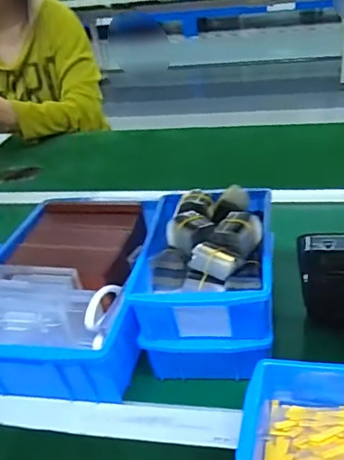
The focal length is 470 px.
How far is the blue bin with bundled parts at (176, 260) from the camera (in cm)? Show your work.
Opposite edges: (196, 190), (196, 338)
Real span ≈ 15.7 cm
Span in pixels = 338 − 190 = 148 px
Distance from the camera = focal length × real span ÷ span in pixels = 470 × 15.7 ÷ 148 = 49.9 cm
